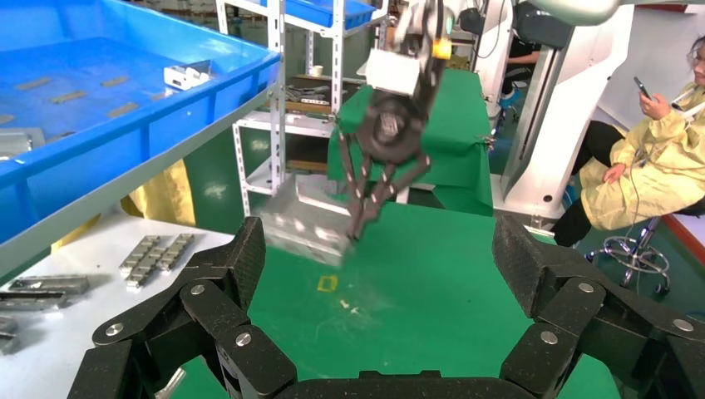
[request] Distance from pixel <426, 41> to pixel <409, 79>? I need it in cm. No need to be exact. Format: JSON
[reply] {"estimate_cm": 4}
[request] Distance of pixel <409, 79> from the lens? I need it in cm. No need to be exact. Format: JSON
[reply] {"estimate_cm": 31}
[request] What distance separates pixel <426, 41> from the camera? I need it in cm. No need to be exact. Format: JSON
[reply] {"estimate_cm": 31}
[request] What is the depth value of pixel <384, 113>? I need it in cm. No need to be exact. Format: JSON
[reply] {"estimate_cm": 33}
